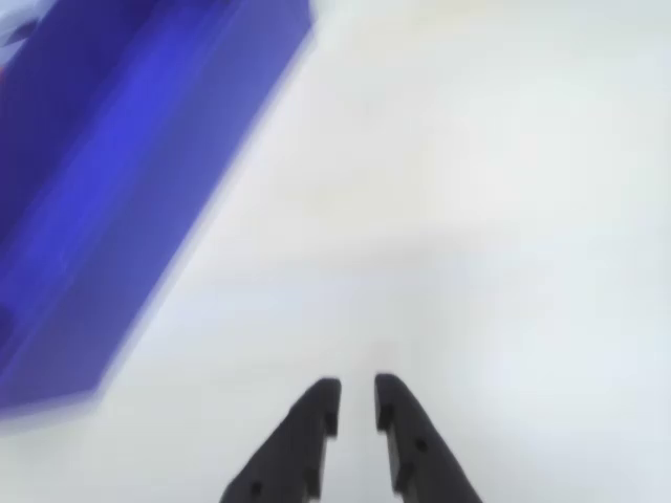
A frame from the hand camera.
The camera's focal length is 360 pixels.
- How far is the spot at (578, 423) from where the picture was taken? (Unit: centimetres) A rough figure will do. Return JSON.
- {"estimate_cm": 14}
- I want to know how far the spot at (481, 422) is from the camera. (Unit: centimetres) A rough figure will do. Return JSON.
- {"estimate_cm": 15}
- Find the depth of the spot at (483, 432). (Unit: centimetres) A rough figure will do. Return JSON.
- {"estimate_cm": 14}
- how far is it the spot at (483, 432) to the spot at (586, 485)
(Unit: centimetres) A rough figure will do. Return JSON.
- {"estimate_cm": 4}
- Depth to the spot at (554, 417), please. (Unit: centimetres) A rough figure will do. Return JSON.
- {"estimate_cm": 14}
- Quick one: depth of the spot at (586, 485)? (Unit: centimetres) A rough figure will do. Return JSON.
- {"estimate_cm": 13}
- camera to the spot at (558, 452) distance pls
(Unit: centimetres) A rough figure will do. Return JSON.
- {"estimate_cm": 14}
